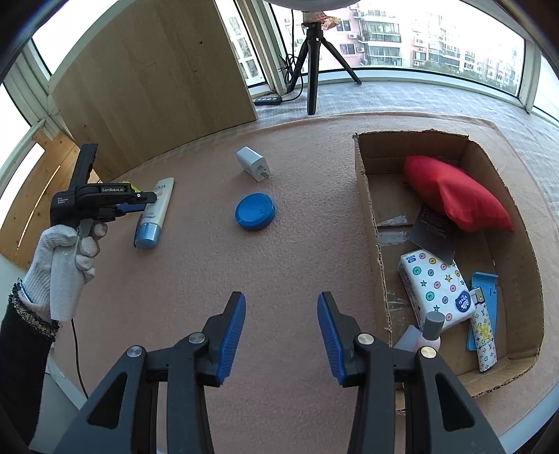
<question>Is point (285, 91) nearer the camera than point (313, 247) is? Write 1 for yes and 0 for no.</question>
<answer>0</answer>
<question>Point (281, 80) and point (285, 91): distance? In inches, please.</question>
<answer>I get 1.3 in.</answer>
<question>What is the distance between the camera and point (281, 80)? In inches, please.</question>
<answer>15.4 in, roughly.</answer>
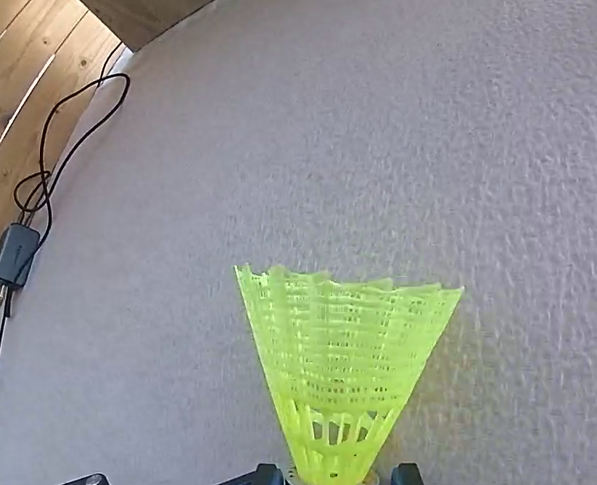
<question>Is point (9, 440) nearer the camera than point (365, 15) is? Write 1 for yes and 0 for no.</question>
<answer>0</answer>
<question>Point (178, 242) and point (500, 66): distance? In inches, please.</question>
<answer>I get 7.1 in.</answer>
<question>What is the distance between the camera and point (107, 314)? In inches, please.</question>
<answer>10.3 in, roughly.</answer>
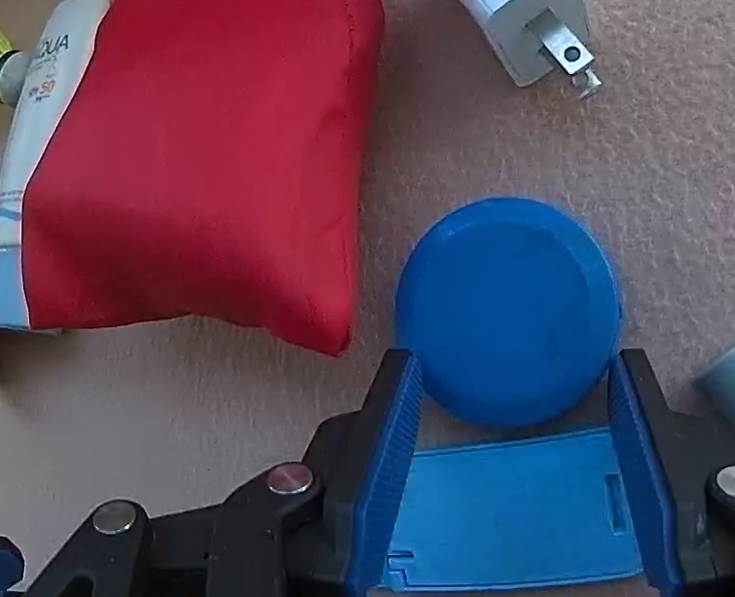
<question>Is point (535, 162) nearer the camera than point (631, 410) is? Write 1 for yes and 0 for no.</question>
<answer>0</answer>
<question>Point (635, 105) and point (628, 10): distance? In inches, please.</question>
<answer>I get 1.1 in.</answer>
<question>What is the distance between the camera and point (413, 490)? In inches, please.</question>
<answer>5.3 in, roughly.</answer>
